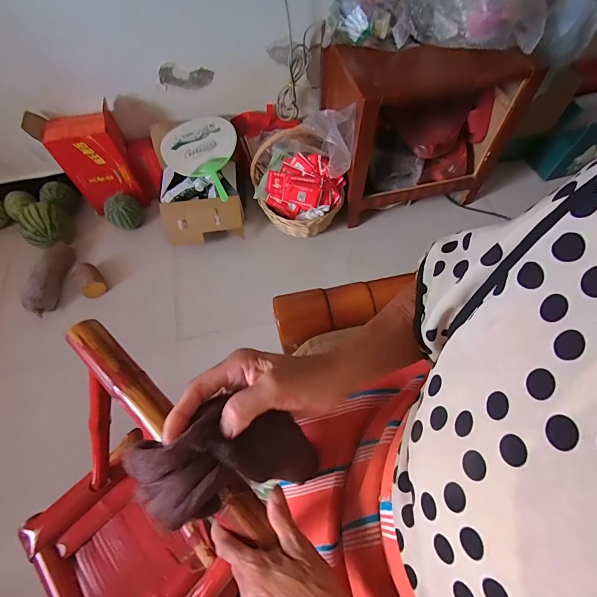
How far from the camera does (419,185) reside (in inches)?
48.59

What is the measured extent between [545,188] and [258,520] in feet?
5.45

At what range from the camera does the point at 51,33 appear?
3.362 ft

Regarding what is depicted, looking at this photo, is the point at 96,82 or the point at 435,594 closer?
the point at 435,594

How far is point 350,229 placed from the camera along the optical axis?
1320mm

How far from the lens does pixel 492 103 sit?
1.07 meters

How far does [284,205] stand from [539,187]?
42.09 inches

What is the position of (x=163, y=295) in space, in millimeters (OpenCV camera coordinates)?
(-461, -9, 1188)

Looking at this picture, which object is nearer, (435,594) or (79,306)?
(435,594)

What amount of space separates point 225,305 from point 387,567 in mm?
987

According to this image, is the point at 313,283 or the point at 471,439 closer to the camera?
the point at 471,439

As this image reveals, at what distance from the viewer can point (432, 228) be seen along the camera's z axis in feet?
4.40

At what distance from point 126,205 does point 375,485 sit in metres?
1.31

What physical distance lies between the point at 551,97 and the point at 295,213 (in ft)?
3.23

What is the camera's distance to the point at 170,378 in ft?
3.39

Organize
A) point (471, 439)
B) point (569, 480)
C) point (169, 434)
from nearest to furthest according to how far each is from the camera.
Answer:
point (569, 480) → point (471, 439) → point (169, 434)

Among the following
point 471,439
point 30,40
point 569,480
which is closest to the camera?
point 569,480

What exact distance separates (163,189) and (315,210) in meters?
0.57

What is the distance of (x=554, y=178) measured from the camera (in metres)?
1.43

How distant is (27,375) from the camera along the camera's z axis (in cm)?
118.3

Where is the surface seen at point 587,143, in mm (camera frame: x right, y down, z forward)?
(1069, -572, 1288)

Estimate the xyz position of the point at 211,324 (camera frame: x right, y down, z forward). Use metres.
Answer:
(-0.292, 0.087, 1.172)

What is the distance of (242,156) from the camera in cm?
130.5
